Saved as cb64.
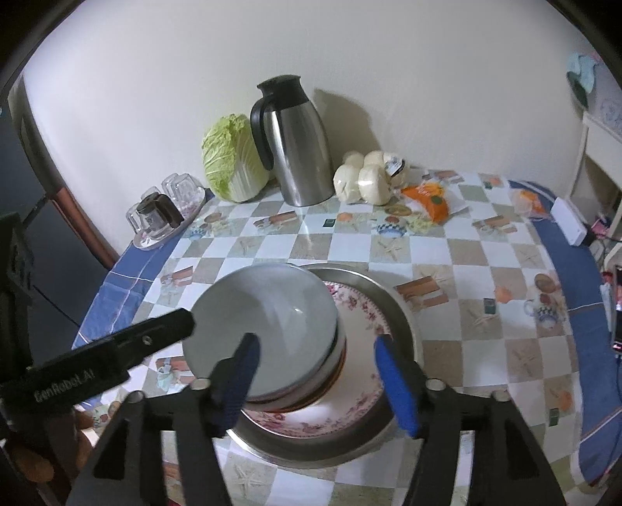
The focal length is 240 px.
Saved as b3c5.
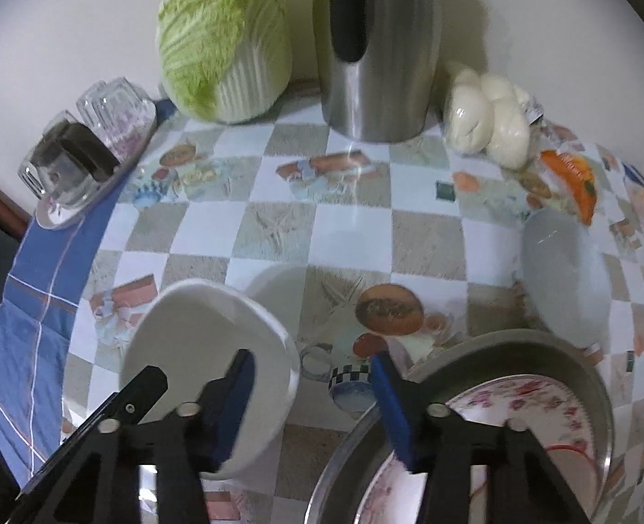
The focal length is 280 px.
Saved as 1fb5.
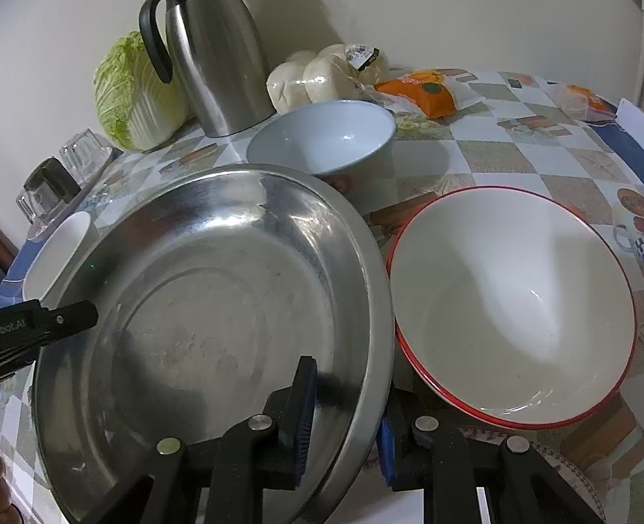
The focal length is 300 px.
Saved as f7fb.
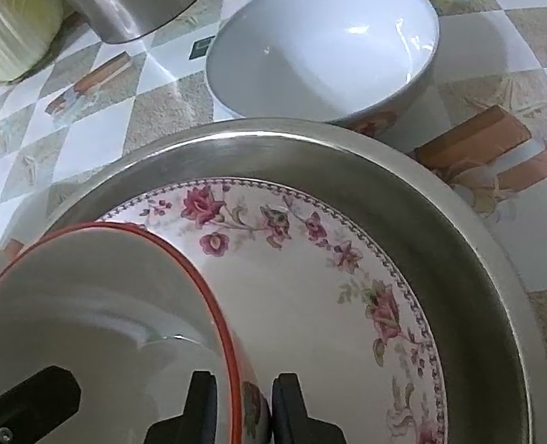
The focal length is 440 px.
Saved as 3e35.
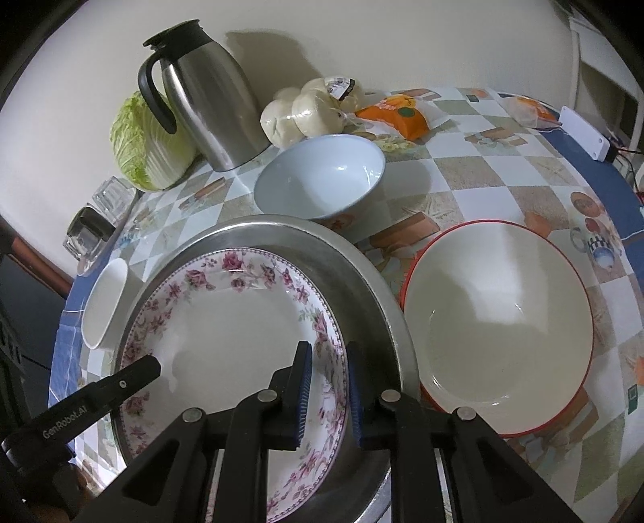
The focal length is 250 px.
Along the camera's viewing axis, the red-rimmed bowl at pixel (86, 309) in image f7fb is 14 cm out.
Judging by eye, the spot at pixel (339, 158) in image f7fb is 15 cm from the camera.
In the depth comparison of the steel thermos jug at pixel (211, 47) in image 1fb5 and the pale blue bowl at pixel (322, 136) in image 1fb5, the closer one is the pale blue bowl.
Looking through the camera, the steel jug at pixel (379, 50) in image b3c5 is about 20 cm away.
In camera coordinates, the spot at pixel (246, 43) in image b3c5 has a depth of 20 cm.
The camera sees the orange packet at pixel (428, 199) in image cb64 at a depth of 38 cm.
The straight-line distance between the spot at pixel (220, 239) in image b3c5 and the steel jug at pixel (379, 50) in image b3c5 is 23 cm.
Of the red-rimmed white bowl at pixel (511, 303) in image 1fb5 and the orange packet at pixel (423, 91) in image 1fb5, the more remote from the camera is the orange packet.
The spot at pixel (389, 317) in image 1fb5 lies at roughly 10 cm from the camera.
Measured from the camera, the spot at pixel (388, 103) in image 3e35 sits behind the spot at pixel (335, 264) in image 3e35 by 12 cm.
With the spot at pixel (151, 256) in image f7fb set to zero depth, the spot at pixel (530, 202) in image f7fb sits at 6 cm.
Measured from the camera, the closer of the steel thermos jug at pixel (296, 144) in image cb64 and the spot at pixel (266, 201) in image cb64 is the steel thermos jug at pixel (296, 144) in image cb64.
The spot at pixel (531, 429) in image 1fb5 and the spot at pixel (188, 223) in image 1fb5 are 22 cm apart.
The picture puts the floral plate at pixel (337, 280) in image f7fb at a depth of 15 cm.
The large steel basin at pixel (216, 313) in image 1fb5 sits 16 cm from the camera.
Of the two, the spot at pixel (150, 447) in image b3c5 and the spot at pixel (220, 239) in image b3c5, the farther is the spot at pixel (220, 239) in image b3c5.
